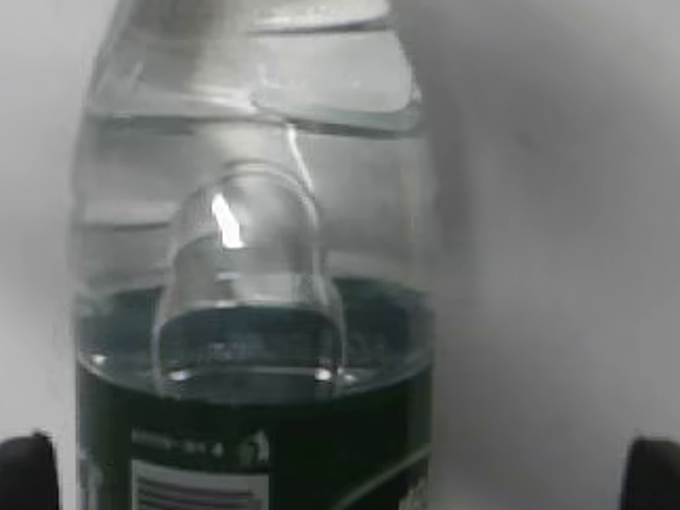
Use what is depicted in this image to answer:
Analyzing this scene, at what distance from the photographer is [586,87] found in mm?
187

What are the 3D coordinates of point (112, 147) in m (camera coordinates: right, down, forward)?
(-0.032, -0.015, 0.143)

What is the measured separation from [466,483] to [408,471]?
58 millimetres

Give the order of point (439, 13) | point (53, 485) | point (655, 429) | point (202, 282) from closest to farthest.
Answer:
point (53, 485) → point (202, 282) → point (439, 13) → point (655, 429)

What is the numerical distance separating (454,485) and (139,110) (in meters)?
0.105

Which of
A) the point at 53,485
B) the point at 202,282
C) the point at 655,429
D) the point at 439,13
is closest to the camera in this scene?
the point at 53,485

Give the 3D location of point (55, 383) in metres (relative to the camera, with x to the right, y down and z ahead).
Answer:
(-0.054, 0.024, 0.197)

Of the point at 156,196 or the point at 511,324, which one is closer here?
the point at 156,196

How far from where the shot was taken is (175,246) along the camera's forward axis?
0.139 metres

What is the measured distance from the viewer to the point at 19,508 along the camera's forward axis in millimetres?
104

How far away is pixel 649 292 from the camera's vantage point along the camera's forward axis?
0.198m

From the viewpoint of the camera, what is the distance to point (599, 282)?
19.7 centimetres

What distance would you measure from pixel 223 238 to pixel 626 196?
0.288 ft

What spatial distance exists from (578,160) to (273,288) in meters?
0.076

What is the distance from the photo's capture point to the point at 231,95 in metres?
0.141

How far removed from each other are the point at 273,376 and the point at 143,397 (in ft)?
0.061

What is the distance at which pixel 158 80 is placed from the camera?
14.2 cm

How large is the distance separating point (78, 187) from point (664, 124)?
0.107 meters

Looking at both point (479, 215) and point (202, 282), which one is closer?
point (202, 282)

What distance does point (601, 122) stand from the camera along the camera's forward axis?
7.42 inches

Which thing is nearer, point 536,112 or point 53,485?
point 53,485

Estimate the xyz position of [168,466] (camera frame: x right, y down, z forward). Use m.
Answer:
(-0.024, 0.029, 0.142)

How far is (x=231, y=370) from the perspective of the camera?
0.139 metres
